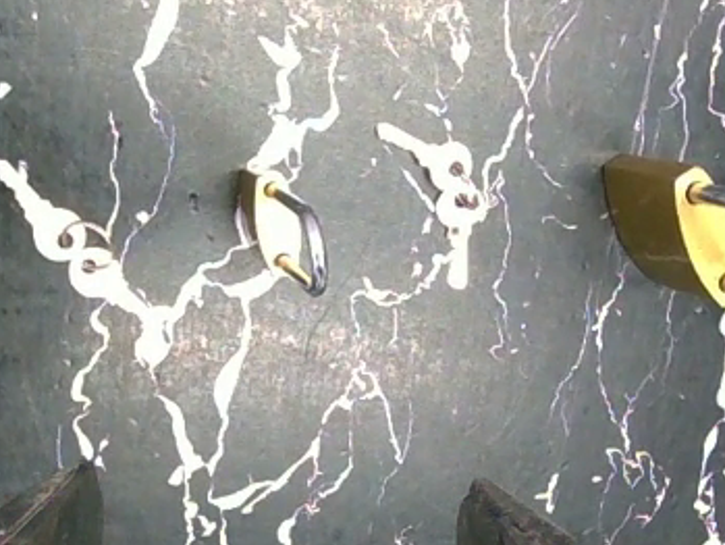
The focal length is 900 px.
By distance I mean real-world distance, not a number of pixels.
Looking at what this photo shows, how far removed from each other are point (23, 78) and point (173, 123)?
4.4 cm

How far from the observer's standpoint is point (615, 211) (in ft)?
1.04

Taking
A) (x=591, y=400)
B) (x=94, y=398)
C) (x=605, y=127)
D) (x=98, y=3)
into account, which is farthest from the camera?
(x=591, y=400)

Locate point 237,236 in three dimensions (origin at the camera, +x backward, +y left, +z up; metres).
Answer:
(-0.285, 0.040, 0.011)

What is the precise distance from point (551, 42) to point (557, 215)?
56 mm

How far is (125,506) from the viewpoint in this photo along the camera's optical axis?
0.29m

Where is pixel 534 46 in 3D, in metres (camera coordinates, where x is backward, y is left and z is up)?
(-0.301, -0.054, 0.071)

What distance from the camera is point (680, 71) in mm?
318

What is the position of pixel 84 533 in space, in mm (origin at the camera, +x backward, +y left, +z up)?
(-131, 43, -40)

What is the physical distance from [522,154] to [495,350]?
67 millimetres

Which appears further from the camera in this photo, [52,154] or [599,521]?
[599,521]

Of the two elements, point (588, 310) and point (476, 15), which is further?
point (588, 310)

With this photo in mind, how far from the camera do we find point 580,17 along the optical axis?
0.995 feet

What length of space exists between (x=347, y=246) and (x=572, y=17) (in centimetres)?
10.2

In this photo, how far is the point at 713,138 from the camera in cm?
32.8

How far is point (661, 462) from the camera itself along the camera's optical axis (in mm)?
352

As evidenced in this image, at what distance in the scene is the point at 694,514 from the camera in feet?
1.19

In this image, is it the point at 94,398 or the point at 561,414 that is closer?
the point at 94,398

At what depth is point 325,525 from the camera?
31.5cm

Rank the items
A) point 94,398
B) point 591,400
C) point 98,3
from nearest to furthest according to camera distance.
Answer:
point 98,3
point 94,398
point 591,400

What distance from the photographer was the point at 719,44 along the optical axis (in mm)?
320

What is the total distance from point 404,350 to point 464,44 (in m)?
0.10

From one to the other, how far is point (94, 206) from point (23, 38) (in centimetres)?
5.1
